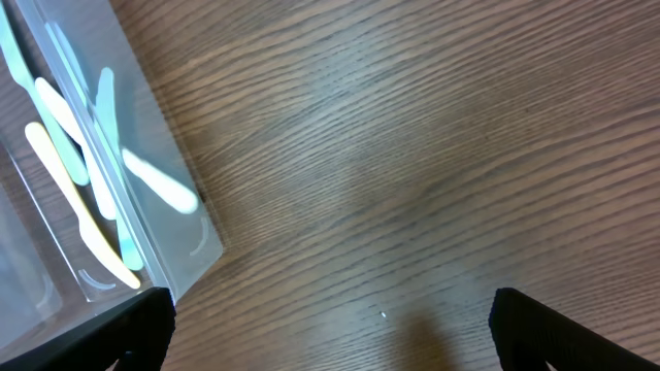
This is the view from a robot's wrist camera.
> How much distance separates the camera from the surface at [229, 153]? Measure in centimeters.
Approximately 28.2 centimeters.
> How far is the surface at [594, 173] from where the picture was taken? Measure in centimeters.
Approximately 24.0 centimeters.
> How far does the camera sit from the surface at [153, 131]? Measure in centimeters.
Approximately 29.0 centimeters.
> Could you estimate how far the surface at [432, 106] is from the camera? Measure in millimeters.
Approximately 250 millimeters.
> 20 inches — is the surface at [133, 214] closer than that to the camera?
Yep.
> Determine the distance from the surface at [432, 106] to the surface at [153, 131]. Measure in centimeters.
Approximately 23.4 centimeters.
